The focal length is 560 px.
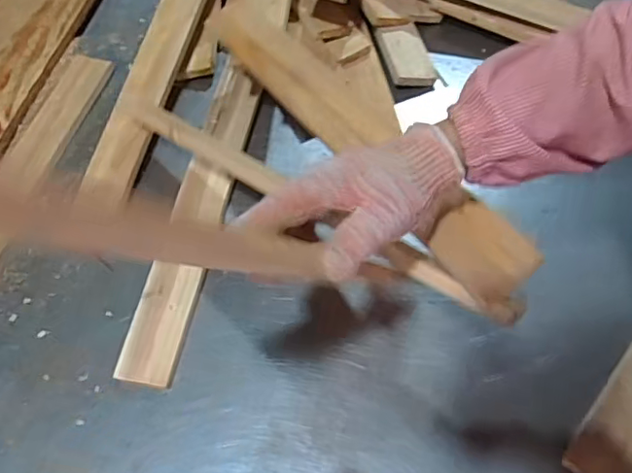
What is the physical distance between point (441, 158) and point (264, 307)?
30.2 cm

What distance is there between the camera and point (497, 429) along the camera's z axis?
560mm

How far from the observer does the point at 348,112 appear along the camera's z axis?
22.74 inches

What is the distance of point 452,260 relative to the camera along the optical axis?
466mm

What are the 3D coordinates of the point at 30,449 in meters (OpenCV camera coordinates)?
(-0.284, 0.212, 0.550)

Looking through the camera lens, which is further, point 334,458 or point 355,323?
point 355,323

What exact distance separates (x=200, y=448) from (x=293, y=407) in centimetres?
10.0

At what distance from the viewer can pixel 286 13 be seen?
72.8 cm

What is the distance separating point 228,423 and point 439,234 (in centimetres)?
28.8

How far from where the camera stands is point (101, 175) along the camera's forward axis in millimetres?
694

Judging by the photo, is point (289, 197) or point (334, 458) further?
point (334, 458)

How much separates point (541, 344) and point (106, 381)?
0.46m

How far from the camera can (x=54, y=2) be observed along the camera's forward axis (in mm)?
875

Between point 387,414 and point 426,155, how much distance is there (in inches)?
11.50

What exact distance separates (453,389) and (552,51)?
34.5 cm

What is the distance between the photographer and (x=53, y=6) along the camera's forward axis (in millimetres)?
873

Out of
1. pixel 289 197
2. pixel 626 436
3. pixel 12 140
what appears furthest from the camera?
pixel 12 140

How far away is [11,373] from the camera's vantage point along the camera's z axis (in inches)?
23.35

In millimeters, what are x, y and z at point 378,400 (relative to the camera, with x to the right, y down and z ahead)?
(64, 168, 575)

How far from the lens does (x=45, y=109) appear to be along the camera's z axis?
0.76m

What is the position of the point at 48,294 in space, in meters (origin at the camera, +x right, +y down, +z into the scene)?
(-0.311, 0.068, 0.643)

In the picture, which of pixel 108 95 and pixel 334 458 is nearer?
pixel 334 458

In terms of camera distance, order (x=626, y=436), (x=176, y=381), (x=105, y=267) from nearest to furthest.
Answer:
(x=626, y=436) → (x=176, y=381) → (x=105, y=267)
